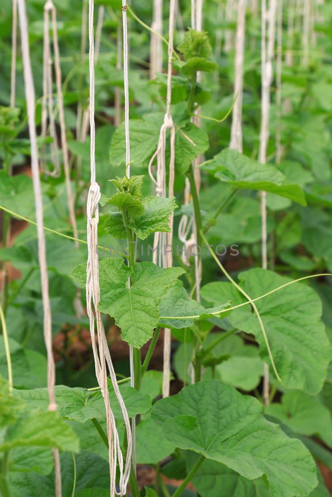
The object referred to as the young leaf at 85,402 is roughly 5 in long.
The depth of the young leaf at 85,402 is 30 in.
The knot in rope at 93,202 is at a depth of 28 in.
